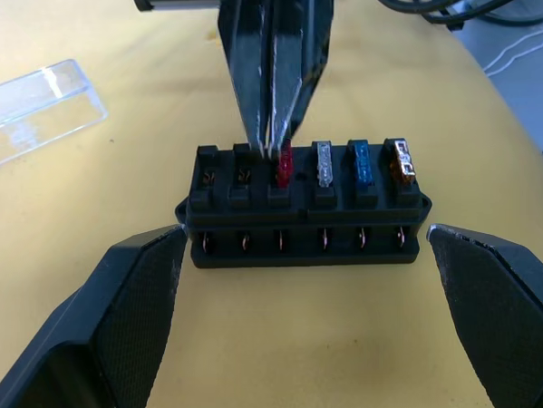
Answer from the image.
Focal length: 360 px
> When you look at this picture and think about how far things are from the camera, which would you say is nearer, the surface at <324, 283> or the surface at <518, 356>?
surface at <518, 356>
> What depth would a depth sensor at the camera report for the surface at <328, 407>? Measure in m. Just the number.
0.105
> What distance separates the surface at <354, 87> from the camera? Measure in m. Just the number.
0.197
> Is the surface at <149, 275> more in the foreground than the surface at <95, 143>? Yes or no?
Yes.
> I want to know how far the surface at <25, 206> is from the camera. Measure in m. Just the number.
0.160
